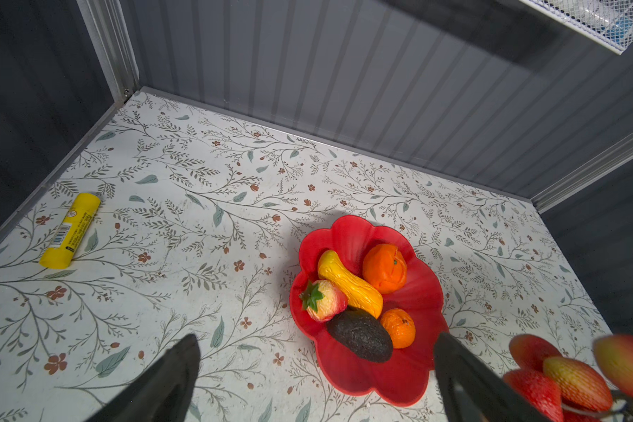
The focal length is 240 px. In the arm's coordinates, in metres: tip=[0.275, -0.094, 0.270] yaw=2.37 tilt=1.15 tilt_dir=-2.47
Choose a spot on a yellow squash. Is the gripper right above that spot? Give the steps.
Yellow squash: at (363, 296)
Spot straight below the gripper: (254, 391)
Offset right in the image ≈ 0.139 m
Offset up in the image ≈ 0.106 m
Image right, in the arm's axes = (cos(yaw), sin(yaw)) = (cos(2.37), sin(2.37)) = (-0.717, 0.697)
Image up, in the arm's axes = (-sin(yaw), cos(yaw)) = (-0.697, -0.717)
Move = offset right × image right + offset up × image up = 0.139 × (-0.717, 0.697) + 0.106 × (-0.697, -0.717) = (-0.174, 0.021) m
New position = tip + move = (0.275, -0.094) + (-0.174, 0.021) = (0.101, -0.073) m
Distance to move = √((-0.174)² + 0.021²) = 0.175 m
Lined up (within 0.02 m)? 0.175 ≥ 0.02, so no
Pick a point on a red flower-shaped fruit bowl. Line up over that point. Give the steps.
Red flower-shaped fruit bowl: at (398, 378)
Spot straight below the gripper: (254, 391)
Offset right in the image ≈ 0.185 m
Offset up in the image ≈ 0.012 m
Image right, in the arm's axes = (cos(yaw), sin(yaw)) = (cos(2.37), sin(2.37)) = (-0.717, 0.697)
Image up, in the arm's axes = (-sin(yaw), cos(yaw)) = (-0.697, -0.717)
Move = offset right × image right + offset up × image up = 0.185 × (-0.717, 0.697) + 0.012 × (-0.697, -0.717) = (-0.141, 0.120) m
New position = tip + move = (0.275, -0.094) + (-0.141, 0.120) = (0.134, 0.026) m
Distance to move = √((-0.141)² + 0.120²) = 0.185 m
Already lined up (within 0.02 m)? 0.185 ≥ 0.02, so no
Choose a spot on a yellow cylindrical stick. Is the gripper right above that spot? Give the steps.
Yellow cylindrical stick: at (56, 258)
Spot straight below the gripper: (254, 391)
Offset right in the image ≈ -0.254 m
Offset up in the image ≈ 0.119 m
Image right, in the arm's axes = (cos(yaw), sin(yaw)) = (cos(2.37), sin(2.37)) = (-0.717, 0.697)
Image up, in the arm's axes = (-sin(yaw), cos(yaw)) = (-0.697, -0.717)
Move = offset right × image right + offset up × image up = -0.254 × (-0.717, 0.697) + 0.119 × (-0.697, -0.717) = (0.099, -0.262) m
New position = tip + move = (0.275, -0.094) + (0.099, -0.262) = (0.374, -0.356) m
Distance to move = √(0.099² + (-0.262)²) = 0.280 m
Lined up (within 0.02 m)? 0.280 ≥ 0.02, so no
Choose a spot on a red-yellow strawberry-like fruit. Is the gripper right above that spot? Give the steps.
Red-yellow strawberry-like fruit: at (581, 384)
Spot straight below the gripper: (254, 391)
Offset right in the image ≈ 0.223 m
Offset up in the image ≈ -0.005 m (measured parallel to the ground, though from here the point appears above the landing spot)
Image right, in the arm's axes = (cos(yaw), sin(yaw)) = (cos(2.37), sin(2.37)) = (-0.717, 0.697)
Image up, in the arm's axes = (-sin(yaw), cos(yaw)) = (-0.697, -0.717)
Move = offset right × image right + offset up × image up = 0.223 × (-0.717, 0.697) + (-0.005) × (-0.697, -0.717) = (-0.156, 0.159) m
New position = tip + move = (0.275, -0.094) + (-0.156, 0.159) = (0.119, 0.065) m
Distance to move = √((-0.156)² + 0.159²) = 0.223 m
Lined up (within 0.02 m)? 0.223 ≥ 0.02, so no
